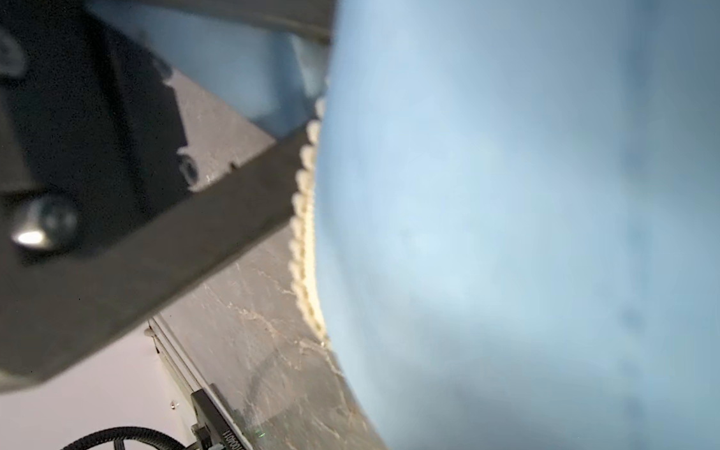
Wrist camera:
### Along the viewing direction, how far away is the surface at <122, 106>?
~8.9 cm.

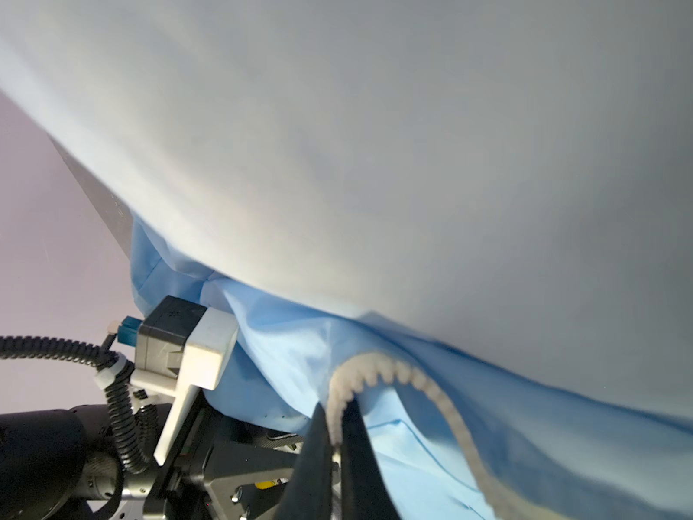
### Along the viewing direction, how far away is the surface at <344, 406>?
~8.8 cm.

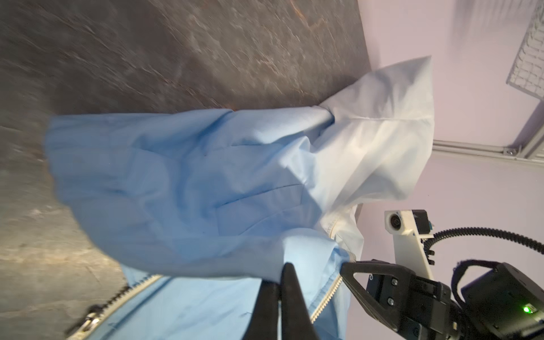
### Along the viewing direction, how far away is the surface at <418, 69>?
~27.0 cm.

